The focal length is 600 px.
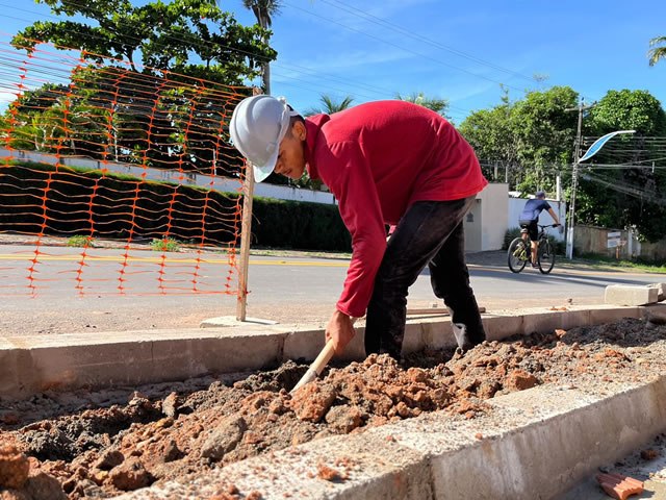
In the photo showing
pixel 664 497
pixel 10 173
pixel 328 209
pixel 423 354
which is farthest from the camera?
pixel 328 209

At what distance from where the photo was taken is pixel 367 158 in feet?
9.61

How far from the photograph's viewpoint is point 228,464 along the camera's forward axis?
1.83m

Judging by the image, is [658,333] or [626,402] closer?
[626,402]

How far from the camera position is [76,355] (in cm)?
293

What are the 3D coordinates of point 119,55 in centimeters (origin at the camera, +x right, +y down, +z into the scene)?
(-898, -815, 2539)

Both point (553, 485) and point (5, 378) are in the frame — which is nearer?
point (553, 485)

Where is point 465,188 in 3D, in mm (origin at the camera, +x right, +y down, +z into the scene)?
(727, -339, 3312)

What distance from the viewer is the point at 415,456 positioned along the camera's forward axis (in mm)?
1743

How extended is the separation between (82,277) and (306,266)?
5647 mm

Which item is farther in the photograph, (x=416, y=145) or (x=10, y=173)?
(x=10, y=173)

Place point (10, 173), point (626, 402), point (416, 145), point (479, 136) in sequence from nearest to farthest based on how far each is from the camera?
1. point (626, 402)
2. point (416, 145)
3. point (10, 173)
4. point (479, 136)

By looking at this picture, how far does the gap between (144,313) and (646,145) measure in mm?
35917

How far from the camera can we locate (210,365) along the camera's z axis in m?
3.38

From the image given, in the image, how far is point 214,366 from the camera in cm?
339

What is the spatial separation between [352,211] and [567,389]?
1.23 metres

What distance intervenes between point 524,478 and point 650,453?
90 centimetres

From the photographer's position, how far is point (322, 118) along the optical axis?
3168mm

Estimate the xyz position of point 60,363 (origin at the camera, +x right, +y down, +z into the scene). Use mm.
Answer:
(-1299, 539, 2887)

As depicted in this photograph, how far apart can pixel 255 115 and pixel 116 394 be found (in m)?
1.53

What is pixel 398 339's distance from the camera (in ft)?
10.7

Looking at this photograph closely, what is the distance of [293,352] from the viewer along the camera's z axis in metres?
3.68

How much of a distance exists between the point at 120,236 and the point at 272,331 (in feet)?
48.2
